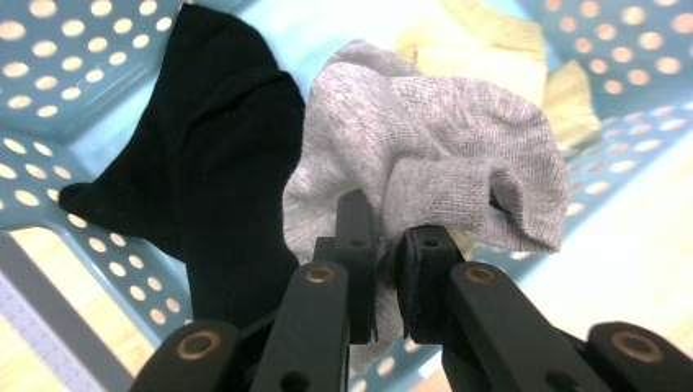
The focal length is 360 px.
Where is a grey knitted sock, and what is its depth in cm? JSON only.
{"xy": [438, 142], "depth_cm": 11.2}
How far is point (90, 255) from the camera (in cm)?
16.2
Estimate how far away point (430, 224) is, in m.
0.094
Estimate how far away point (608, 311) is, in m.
0.230
